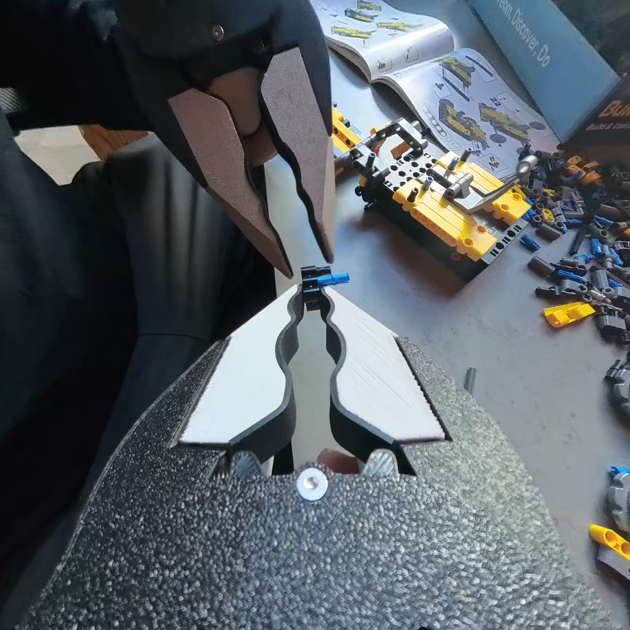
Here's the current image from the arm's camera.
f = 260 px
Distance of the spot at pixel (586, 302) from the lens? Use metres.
0.195 m

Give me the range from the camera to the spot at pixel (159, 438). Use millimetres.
63 mm

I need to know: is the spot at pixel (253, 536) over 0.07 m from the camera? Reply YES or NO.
NO

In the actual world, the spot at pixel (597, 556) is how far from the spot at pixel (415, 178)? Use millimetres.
244 mm

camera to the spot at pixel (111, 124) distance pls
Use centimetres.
25.2 cm

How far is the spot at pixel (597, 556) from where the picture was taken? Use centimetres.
13.9 cm

